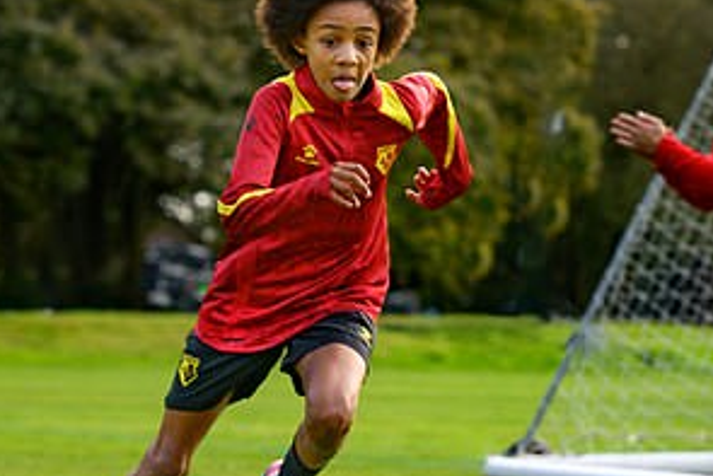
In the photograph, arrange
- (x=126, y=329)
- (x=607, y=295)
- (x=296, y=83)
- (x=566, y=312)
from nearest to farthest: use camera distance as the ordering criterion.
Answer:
(x=296, y=83)
(x=607, y=295)
(x=126, y=329)
(x=566, y=312)

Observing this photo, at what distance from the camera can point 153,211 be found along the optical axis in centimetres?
3906

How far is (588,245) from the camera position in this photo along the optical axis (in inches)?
1895

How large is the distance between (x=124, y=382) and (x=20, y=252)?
1563cm

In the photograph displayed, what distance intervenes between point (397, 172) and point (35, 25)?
6.14m

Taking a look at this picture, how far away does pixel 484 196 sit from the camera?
118 ft

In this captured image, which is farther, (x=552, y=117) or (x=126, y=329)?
(x=552, y=117)

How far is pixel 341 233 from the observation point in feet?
19.7

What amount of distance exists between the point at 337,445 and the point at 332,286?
47 centimetres

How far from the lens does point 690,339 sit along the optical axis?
630 inches

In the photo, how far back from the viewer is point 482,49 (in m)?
36.6

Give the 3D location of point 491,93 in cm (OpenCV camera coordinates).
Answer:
(238, -254, 3622)

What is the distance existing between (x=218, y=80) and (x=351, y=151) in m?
26.8

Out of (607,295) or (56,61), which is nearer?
(607,295)

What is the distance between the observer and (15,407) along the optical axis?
18354mm

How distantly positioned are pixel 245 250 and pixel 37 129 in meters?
27.2

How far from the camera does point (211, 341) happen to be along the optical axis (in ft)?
19.3

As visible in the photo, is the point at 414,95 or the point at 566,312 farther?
the point at 566,312

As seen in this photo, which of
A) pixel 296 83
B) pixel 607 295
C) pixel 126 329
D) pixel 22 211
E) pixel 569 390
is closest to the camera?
pixel 296 83

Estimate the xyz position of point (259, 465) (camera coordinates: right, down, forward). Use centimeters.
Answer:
(-62, 145, 1311)

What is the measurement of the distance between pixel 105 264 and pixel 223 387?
31.8 metres

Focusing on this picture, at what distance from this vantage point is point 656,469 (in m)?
12.4

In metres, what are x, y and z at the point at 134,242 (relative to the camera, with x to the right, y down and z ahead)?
(-4.04, 0.09, 37.51)
